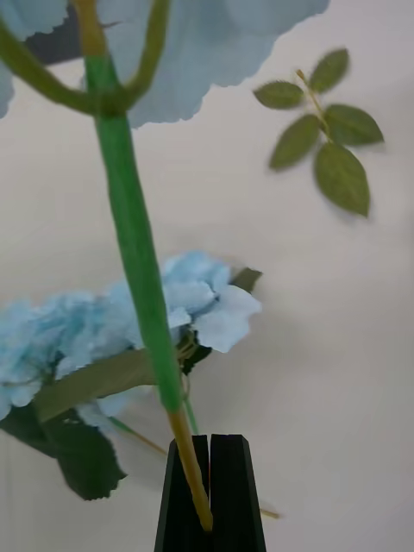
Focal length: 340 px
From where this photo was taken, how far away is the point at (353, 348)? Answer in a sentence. The point at (353, 348) sits 29.9cm from the camera.
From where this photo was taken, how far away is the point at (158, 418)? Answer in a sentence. The point at (158, 418) sits 33.1cm from the camera.
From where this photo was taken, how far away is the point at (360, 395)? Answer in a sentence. The point at (360, 395) sits 29.5cm from the camera.
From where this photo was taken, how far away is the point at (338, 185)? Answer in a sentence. The point at (338, 185) sits 30.3cm from the camera.
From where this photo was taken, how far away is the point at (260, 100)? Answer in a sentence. The point at (260, 100) sits 32.6cm from the camera.
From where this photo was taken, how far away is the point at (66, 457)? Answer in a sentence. The point at (66, 457) sits 24.8cm from the camera.
